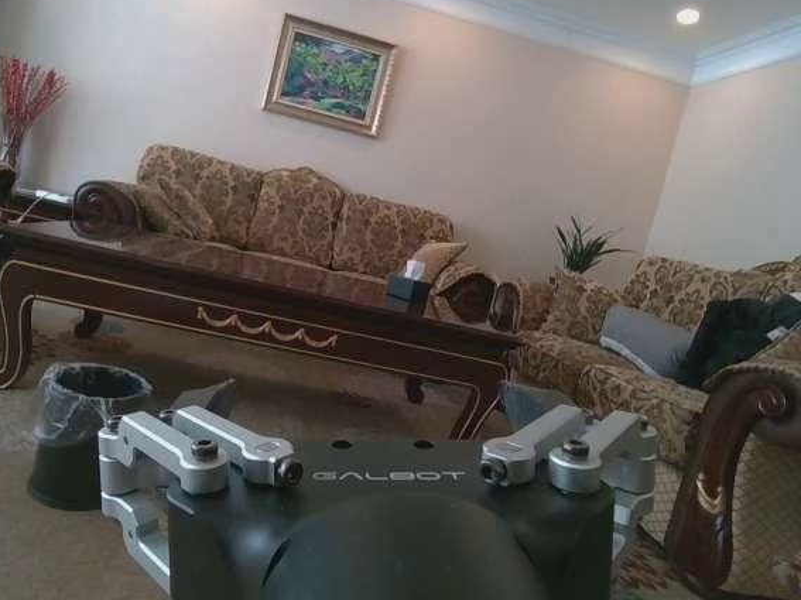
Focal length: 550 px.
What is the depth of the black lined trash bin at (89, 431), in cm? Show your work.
Real span ≈ 33.6 cm
Edge pixels: (80, 510), (98, 364)
Apparent span = √((98 - 80)² + (510 - 364)²) = 147 px
Distance from the camera = focal length × real span / apparent span = 550 × 33.6 / 147 = 125.7 cm
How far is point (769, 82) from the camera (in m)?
3.347
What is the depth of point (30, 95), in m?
3.411
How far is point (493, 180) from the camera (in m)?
3.876
